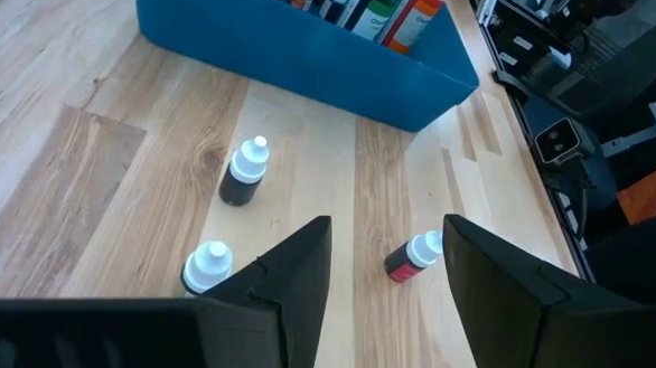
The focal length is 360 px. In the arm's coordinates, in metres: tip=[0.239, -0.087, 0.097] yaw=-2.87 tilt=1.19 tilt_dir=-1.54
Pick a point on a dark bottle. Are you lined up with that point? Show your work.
Dark bottle: pixel (246, 168)
Spot straight below the gripper: (271, 342)
Offset right in the image ≈ -0.038 m
Offset up in the image ≈ 0.068 m
Image right, in the arm's axes = (cos(yaw), sin(yaw)) = (cos(-2.87), sin(-2.87)) = (-0.963, -0.268)
Image up, in the arm's axes = (-sin(yaw), cos(yaw)) = (0.268, -0.963)
Move = offset right × image right + offset up × image up = -0.038 × (-0.963, -0.268) + 0.068 × (0.268, -0.963) = (0.055, -0.055) m
Target = tip + move = (0.239, -0.087) + (0.055, -0.055) = (0.294, -0.142) m
Length of the move = √(0.055² + (-0.055)²) = 0.078 m
Lined up (within 0.02 m)? 0.078 ≥ 0.02, so no
